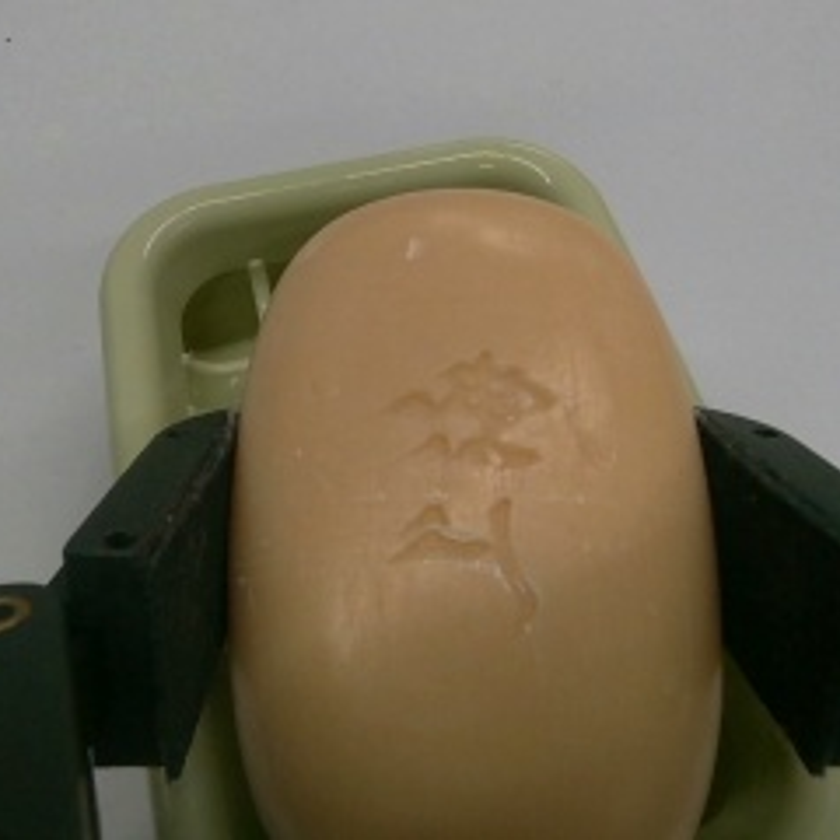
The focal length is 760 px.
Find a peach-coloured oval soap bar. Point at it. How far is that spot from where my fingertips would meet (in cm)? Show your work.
Where the fingertips would meet: at (446, 470), depth ≈ 11.4 cm
Peach-coloured oval soap bar: at (477, 642), depth ≈ 7.0 cm
Forward = object depth − fingertip depth = 7.0 − 11.4 = -4.4 cm
Right of the fingertips ≈ -0.1 cm
Down from the fingertips ≈ 1.3 cm
Total distance = √(forward² + right² + down²) = √((-4.4)² + (-0.1)² + 1.3²) = 4.6 cm
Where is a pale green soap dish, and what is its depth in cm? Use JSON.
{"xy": [204, 253], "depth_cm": 13.0}
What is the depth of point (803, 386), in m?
0.148
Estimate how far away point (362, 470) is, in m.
0.077
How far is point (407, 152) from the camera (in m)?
0.133
